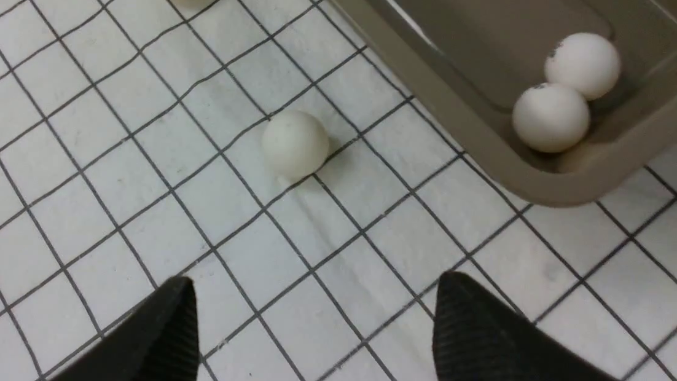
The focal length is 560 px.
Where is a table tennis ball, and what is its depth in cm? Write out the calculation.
Pixel: (582, 67)
Endpoints: (554, 49), (617, 78)
Size in pixels = √((617 − 554)² + (78 − 49)²) = 69 px
Physical size ≈ 3.9 cm
Distance = focal length × physical size / size in pixels = 560 × 3.9 / 69 = 31.7 cm
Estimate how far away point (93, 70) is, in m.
0.386
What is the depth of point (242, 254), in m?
0.334
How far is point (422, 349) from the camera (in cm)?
30.8
